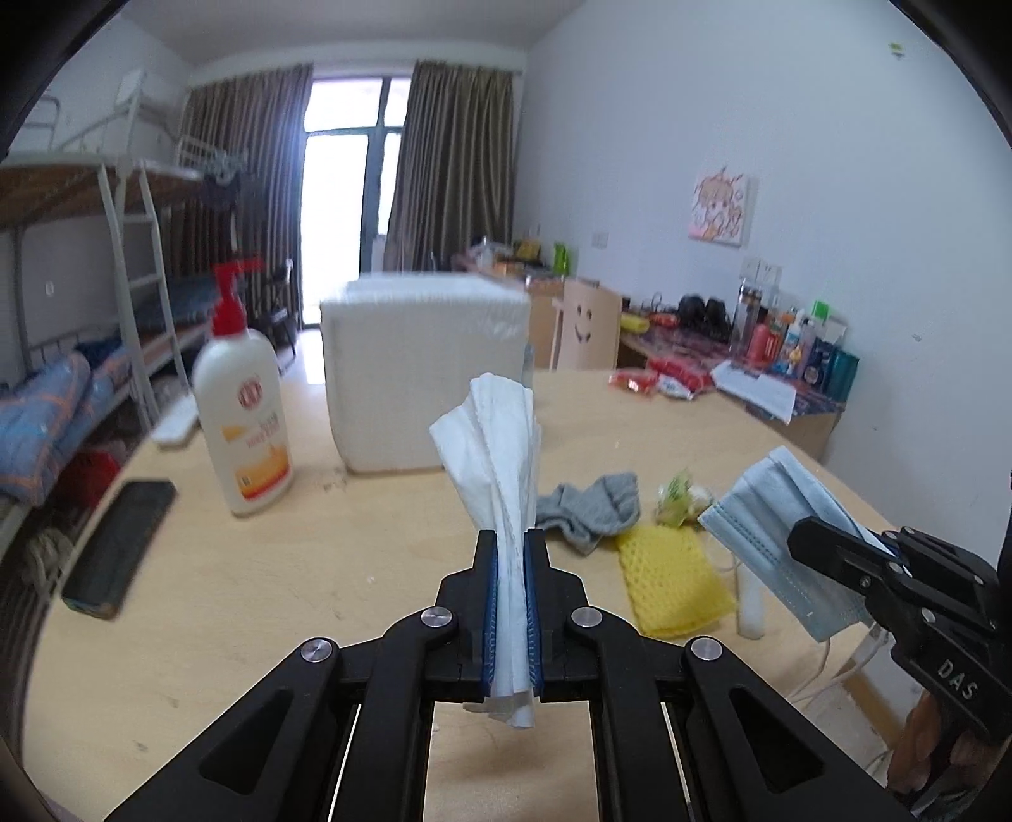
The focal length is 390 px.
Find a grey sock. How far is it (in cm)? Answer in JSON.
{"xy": [592, 509], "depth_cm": 28.9}
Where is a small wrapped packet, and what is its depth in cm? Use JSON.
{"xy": [680, 500], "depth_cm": 29.1}
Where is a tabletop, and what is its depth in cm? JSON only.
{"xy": [253, 601], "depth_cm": 20.4}
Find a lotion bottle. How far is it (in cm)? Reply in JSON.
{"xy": [244, 405], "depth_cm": 24.0}
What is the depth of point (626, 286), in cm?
184.2
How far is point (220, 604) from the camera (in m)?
0.193
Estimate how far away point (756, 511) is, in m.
0.135
